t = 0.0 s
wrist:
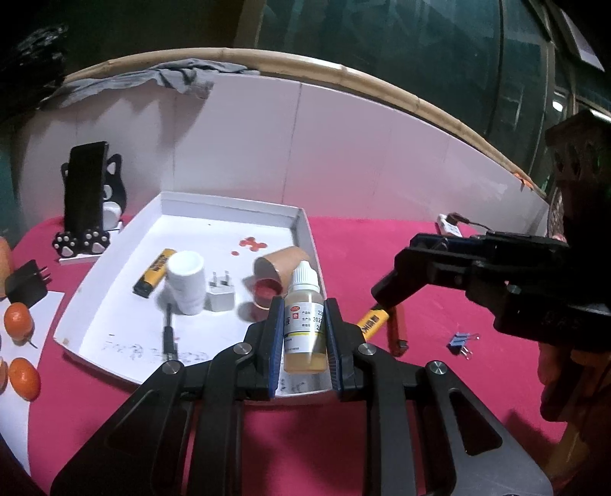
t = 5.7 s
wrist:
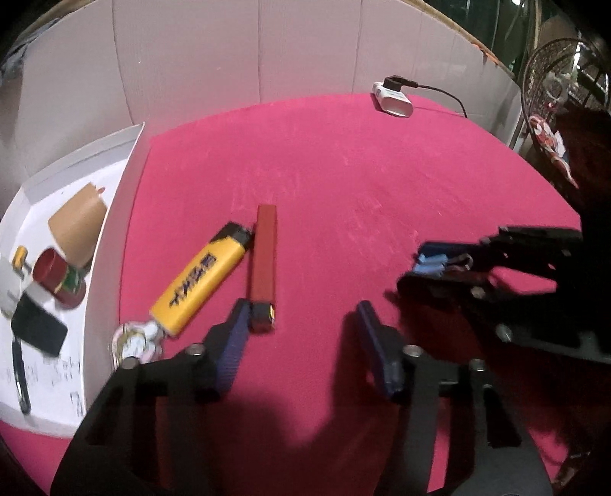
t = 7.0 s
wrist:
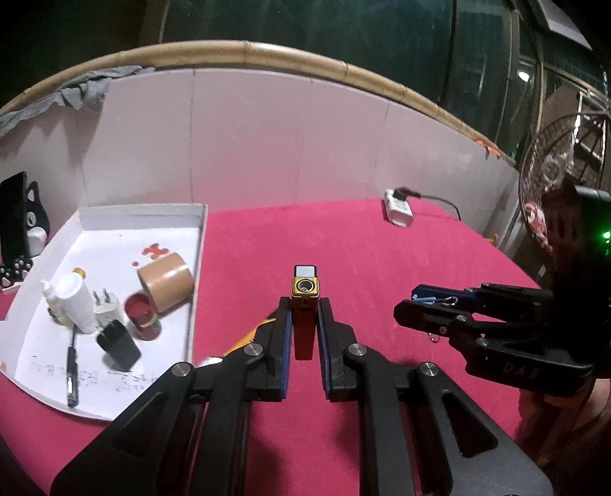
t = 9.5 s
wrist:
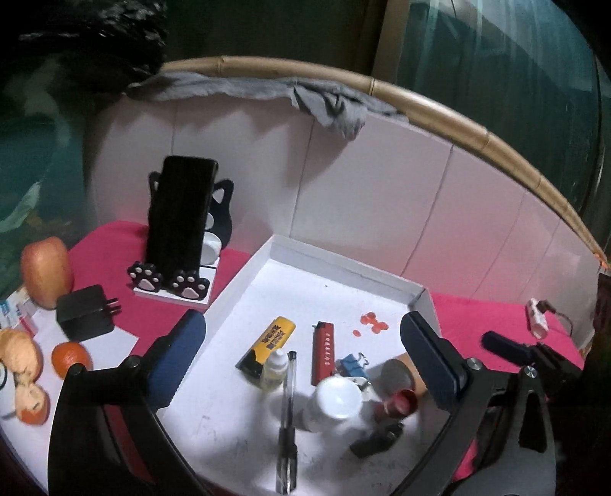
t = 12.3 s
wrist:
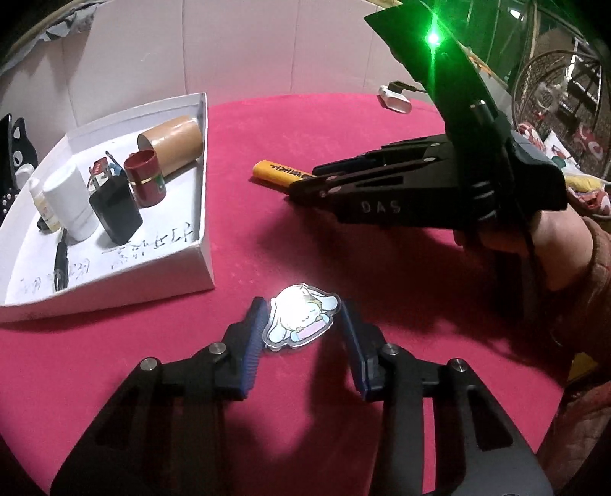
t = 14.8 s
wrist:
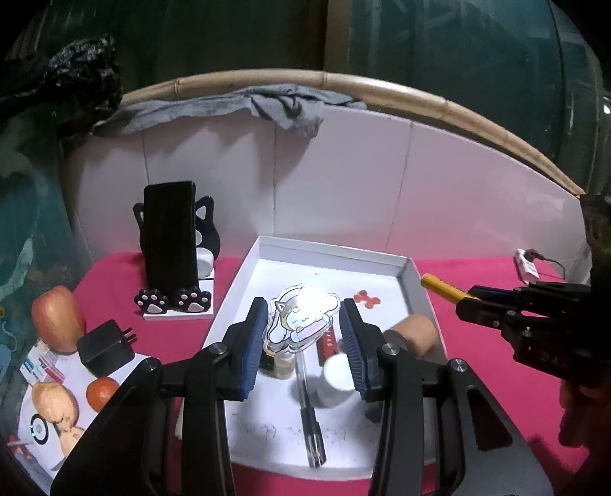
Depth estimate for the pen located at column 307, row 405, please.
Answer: The depth is 19.4cm.
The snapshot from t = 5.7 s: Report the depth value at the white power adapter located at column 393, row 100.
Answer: About 30.4cm from the camera.
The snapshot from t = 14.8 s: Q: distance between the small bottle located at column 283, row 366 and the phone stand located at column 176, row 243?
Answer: Around 19.2cm, point to point.
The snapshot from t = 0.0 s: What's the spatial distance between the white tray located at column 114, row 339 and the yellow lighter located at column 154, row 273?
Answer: Close to 9.3cm.
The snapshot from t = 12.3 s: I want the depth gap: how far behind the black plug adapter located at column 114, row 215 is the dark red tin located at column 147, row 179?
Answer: 2.6cm more distance.
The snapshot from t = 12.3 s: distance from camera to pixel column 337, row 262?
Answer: Somewhere near 15.2cm.
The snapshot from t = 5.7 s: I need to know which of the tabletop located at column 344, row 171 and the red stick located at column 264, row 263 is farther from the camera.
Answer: The tabletop, it's more distant.
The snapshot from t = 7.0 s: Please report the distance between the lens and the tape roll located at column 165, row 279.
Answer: It's roughly 19.6cm from the lens.
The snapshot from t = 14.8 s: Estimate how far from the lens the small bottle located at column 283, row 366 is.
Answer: That's 20.1cm.
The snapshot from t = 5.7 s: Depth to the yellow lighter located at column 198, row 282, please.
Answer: Roughly 12.0cm from the viewpoint.
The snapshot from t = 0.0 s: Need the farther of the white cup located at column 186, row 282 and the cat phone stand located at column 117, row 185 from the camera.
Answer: The cat phone stand, I'd say.
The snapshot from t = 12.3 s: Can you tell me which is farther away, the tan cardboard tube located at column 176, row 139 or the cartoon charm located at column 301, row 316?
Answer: The tan cardboard tube, it's more distant.
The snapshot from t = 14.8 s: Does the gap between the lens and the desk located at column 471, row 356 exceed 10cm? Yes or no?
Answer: Yes.
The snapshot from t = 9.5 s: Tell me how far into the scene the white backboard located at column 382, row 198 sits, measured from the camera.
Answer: Depth: 30.8cm.
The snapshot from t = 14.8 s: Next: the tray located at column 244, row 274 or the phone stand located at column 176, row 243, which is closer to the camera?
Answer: That's the phone stand.
